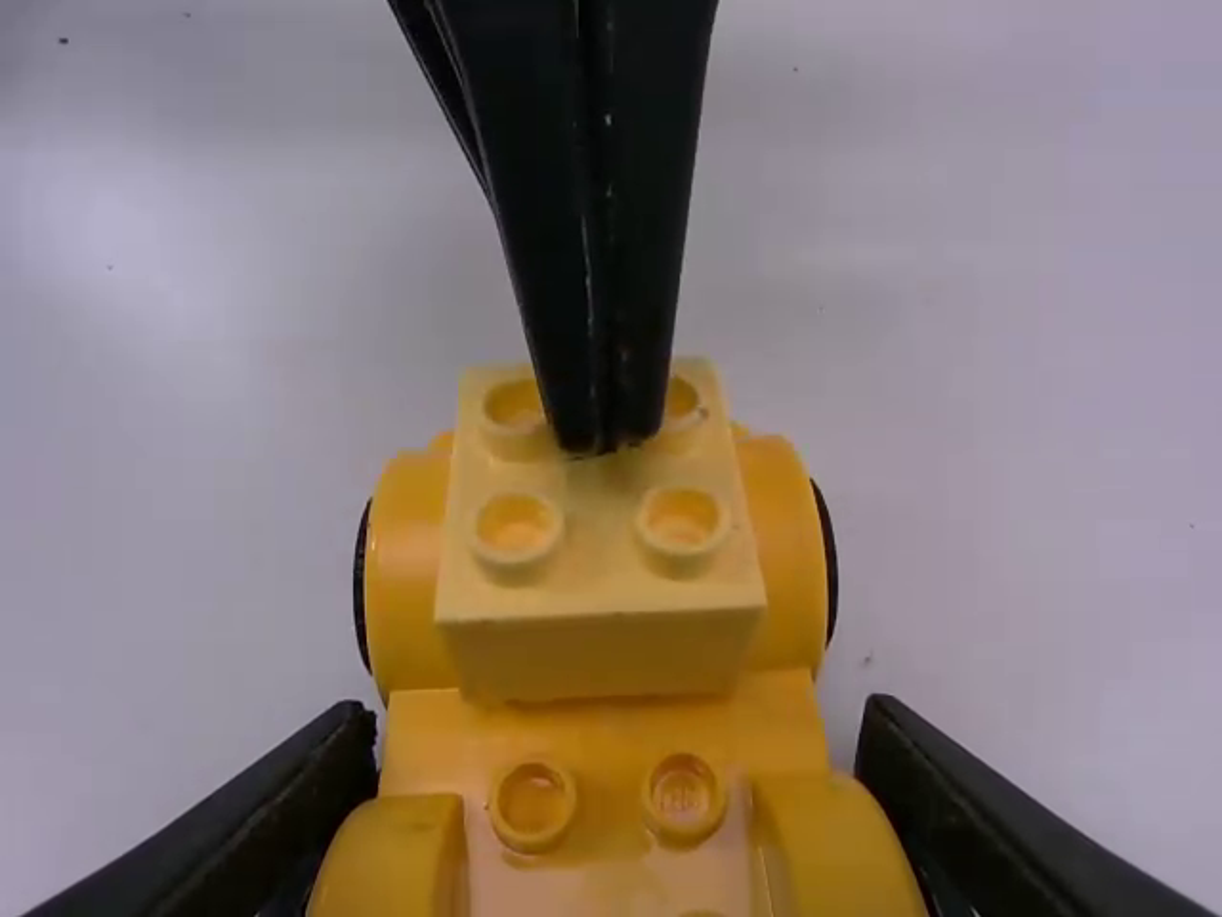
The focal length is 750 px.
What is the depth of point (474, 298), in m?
0.166
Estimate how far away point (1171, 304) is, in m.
0.163
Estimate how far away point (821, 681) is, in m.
0.112
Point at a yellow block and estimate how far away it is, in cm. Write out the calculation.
Pixel: (600, 577)
Edge pixels: (442, 537), (751, 524)
Span in pixels = √((751 - 442)² + (537 - 524)²) = 309 px
True span ≈ 3.1 cm
Depth = focal length × true span / span in pixels = 750 × 3.1 / 309 = 7.5 cm
